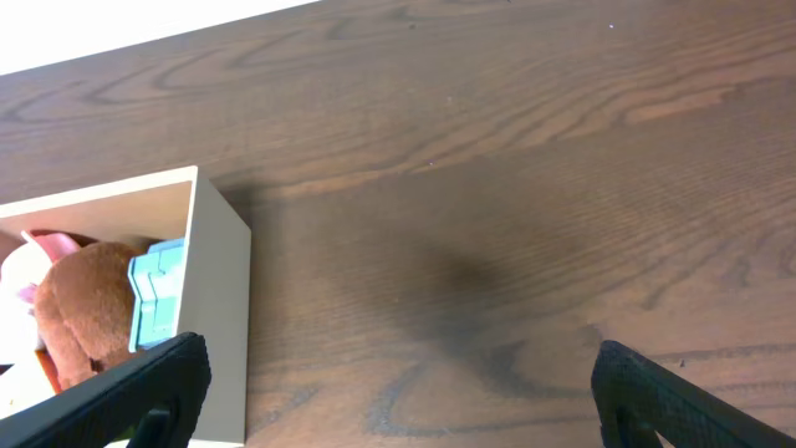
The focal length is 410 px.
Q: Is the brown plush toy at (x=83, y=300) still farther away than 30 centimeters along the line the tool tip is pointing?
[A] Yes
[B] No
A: [B] No
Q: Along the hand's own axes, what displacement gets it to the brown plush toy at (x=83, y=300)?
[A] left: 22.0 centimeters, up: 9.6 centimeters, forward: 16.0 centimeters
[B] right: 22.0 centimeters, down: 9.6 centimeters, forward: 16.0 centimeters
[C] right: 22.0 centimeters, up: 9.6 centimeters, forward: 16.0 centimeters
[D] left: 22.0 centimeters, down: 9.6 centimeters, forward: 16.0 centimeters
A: [D] left: 22.0 centimeters, down: 9.6 centimeters, forward: 16.0 centimeters
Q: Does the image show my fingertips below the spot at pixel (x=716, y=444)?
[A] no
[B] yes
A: [A] no
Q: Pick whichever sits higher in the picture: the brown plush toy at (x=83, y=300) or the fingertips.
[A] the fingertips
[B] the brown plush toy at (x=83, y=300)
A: [B] the brown plush toy at (x=83, y=300)
